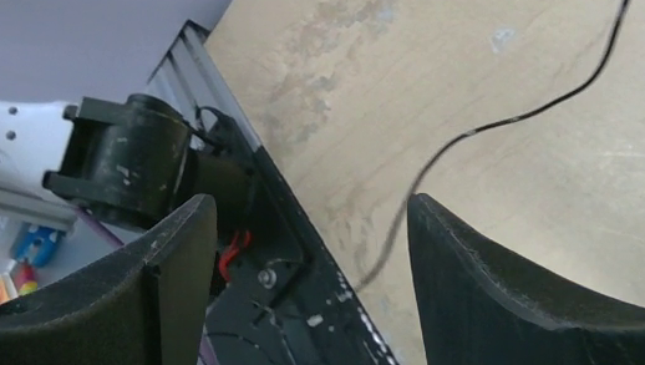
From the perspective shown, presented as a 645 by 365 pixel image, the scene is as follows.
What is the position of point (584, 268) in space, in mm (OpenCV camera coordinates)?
(124, 40, 259)

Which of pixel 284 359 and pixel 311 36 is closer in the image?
pixel 284 359

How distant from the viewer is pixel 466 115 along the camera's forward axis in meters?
0.330

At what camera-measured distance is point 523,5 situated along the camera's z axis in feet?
1.056

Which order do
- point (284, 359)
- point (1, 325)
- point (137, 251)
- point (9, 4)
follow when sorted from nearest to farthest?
point (1, 325) < point (137, 251) < point (284, 359) < point (9, 4)

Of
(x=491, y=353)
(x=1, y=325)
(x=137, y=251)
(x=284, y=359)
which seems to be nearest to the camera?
(x=1, y=325)

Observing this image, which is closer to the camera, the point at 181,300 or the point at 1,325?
the point at 1,325

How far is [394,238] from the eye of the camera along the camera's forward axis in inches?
13.55

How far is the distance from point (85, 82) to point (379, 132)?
0.431 m

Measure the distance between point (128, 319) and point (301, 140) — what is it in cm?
36.0

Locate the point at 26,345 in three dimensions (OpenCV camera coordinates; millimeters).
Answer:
(-29, 16, 53)

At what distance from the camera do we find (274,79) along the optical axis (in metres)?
0.489

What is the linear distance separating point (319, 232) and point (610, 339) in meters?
0.345

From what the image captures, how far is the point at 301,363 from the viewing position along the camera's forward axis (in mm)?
361

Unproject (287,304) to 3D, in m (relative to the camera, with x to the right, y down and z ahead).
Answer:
(-0.025, 0.086, 0.388)

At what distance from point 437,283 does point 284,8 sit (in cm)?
44.3

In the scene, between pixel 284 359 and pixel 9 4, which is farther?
pixel 9 4

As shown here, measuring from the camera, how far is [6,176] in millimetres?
342

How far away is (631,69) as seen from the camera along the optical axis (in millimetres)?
267

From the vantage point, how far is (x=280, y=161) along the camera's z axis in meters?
0.449

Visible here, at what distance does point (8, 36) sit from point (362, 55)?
41.1cm

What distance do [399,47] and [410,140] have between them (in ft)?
0.251

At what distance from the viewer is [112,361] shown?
0.075 m
